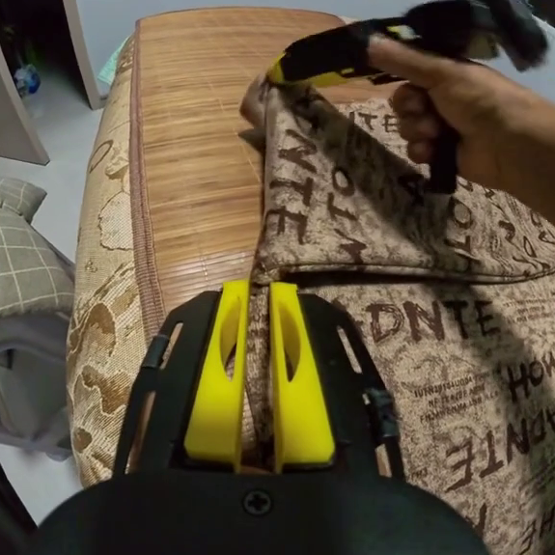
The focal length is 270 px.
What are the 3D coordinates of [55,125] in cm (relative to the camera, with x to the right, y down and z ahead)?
(-156.5, -111.8, 136.9)

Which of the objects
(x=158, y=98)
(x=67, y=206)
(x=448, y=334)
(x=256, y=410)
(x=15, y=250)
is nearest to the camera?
(x=256, y=410)

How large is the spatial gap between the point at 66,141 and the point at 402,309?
6.631ft

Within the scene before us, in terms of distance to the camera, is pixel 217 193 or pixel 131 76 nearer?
pixel 217 193

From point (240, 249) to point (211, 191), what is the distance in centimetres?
7.8

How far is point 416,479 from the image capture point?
15.7 centimetres

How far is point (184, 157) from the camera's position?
0.939 feet

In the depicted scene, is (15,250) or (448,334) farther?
(15,250)

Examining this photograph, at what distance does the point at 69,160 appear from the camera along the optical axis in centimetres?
121.3

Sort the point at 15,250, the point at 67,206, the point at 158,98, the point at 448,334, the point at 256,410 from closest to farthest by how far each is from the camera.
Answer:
the point at 256,410
the point at 448,334
the point at 15,250
the point at 158,98
the point at 67,206

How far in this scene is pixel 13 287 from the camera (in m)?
0.247

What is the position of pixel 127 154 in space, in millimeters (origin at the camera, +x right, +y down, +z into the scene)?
(-180, -152, 283)

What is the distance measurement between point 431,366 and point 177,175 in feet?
1.020

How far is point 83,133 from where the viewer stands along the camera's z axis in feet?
4.415

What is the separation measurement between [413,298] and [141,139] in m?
0.364

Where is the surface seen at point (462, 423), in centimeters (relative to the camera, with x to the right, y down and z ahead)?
(16.4, 12.3, 18.4)

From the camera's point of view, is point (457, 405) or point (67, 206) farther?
point (67, 206)

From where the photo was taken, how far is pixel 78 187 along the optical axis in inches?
44.31

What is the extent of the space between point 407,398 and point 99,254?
0.298m

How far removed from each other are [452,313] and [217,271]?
0.225m

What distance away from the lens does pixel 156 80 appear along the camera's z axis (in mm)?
397

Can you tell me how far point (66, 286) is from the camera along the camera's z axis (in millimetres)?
327

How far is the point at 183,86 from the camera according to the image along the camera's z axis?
1.268ft
